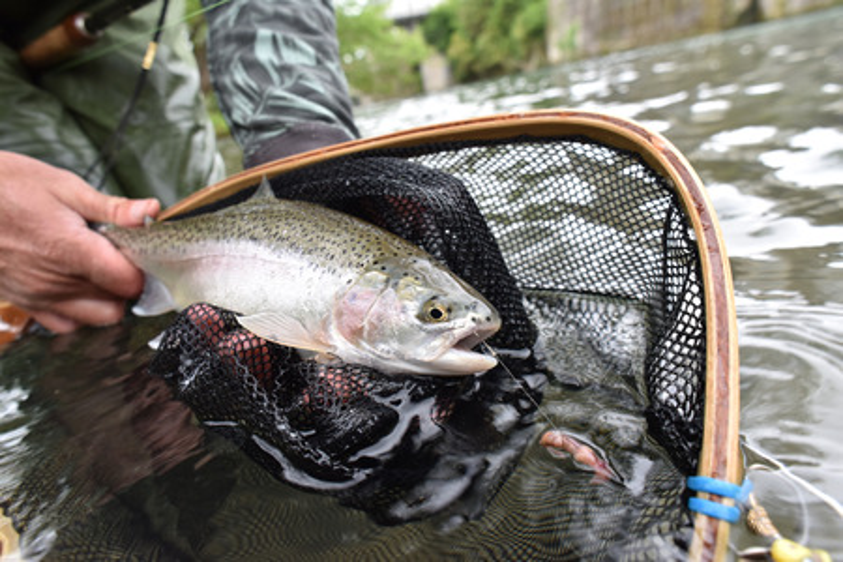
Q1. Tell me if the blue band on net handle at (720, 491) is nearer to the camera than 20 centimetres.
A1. nope

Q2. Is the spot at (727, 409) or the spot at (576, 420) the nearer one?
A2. the spot at (727, 409)

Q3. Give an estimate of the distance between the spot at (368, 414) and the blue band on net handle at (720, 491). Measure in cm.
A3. 28.3 centimetres

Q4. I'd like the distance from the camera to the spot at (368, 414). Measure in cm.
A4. 56.1 centimetres

